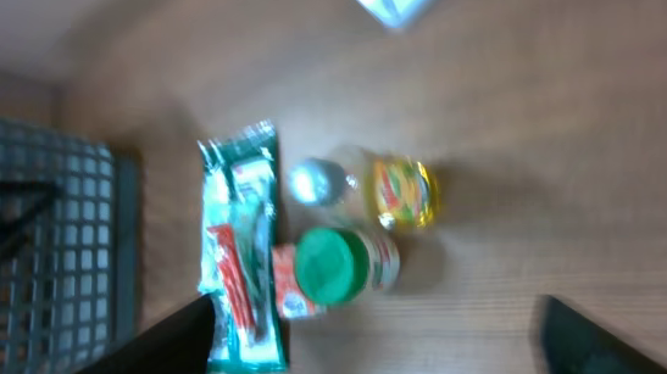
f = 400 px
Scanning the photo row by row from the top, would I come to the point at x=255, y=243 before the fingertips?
Yes.

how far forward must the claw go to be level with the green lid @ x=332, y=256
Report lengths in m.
0.198

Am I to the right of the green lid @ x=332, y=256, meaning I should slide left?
Yes.

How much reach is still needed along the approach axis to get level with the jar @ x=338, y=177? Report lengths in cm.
15.6

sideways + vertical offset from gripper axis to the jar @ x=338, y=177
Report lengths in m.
0.027 left, then 0.039 down

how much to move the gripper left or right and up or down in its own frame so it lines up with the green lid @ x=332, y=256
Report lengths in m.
0.040 left, then 0.133 down

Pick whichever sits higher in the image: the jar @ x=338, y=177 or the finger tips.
The jar @ x=338, y=177.

